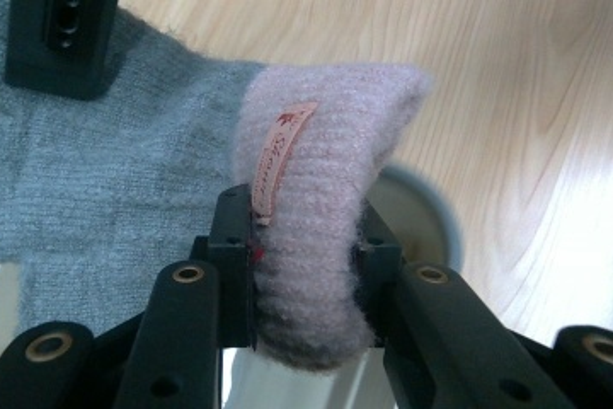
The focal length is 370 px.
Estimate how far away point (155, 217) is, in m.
0.121
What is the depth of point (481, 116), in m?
0.234
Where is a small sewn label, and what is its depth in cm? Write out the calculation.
Position in the image: (285, 132)
Edge pixels: (254, 212), (298, 105)
Apparent size = sqrt((298 - 254)^2 + (212 - 105)^2) = 116 px
Real size ≈ 3.1 cm
Depth = focal length * real size / apparent size = 370 * 3.1 / 116 = 9.9 cm
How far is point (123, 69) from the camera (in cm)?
11.8
